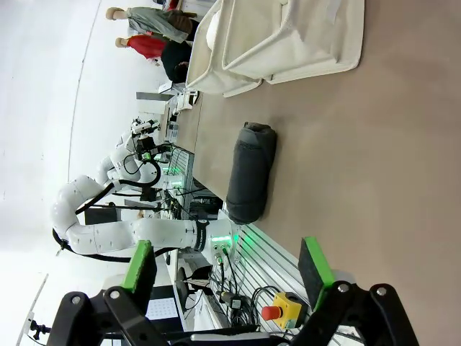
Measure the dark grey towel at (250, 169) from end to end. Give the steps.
Physical span ≈ 20.4 cm
Edges: (241, 223), (259, 124)
Apparent span = √((259 - 241)² + (223 - 124)²) = 101 px
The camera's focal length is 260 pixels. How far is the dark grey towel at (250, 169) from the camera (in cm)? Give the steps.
Depth = focal length · physical span / apparent span = 260 · 20.4 / 101 = 52.5 cm
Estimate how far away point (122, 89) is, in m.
4.289
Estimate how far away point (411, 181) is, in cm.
24.1
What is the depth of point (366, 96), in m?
0.310
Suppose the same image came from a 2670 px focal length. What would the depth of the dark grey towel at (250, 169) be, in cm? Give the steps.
Depth = focal length · physical span / apparent span = 2670 · 20.4 / 101 = 539.3 cm
